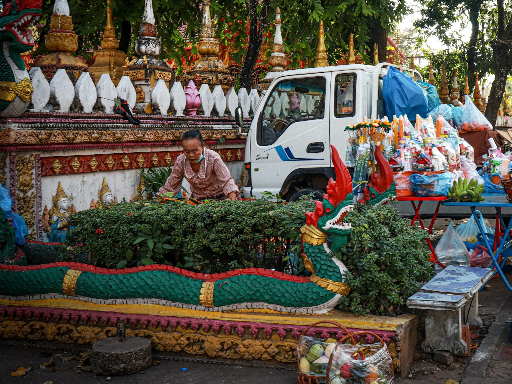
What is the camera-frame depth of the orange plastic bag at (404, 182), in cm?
562.1
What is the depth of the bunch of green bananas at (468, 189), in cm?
529.3
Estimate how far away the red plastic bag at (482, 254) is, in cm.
619.5
